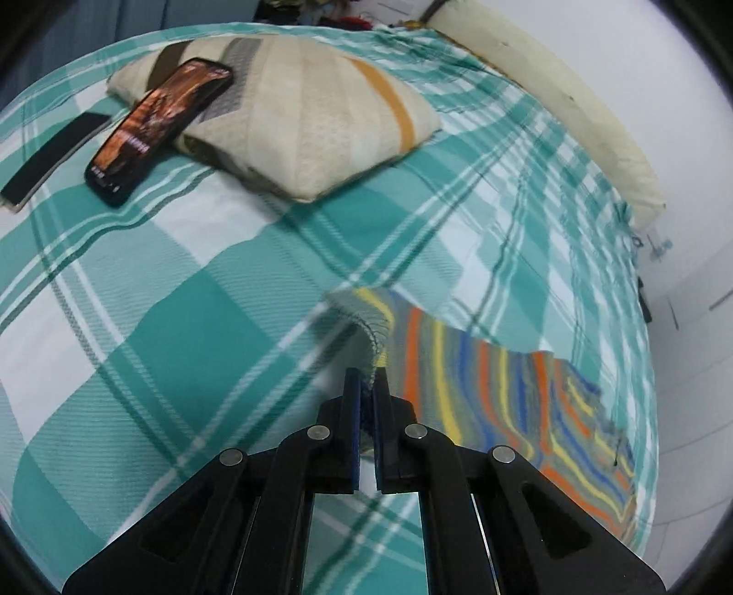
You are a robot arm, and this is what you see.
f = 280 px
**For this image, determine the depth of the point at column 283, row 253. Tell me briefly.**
The depth is 17.8 centimetres.

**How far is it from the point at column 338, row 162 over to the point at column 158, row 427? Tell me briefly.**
Looks like 20.1 centimetres.

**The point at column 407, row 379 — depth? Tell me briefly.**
Around 15.6 centimetres.

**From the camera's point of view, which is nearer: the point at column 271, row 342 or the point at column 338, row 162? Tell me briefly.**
The closer one is the point at column 271, row 342.

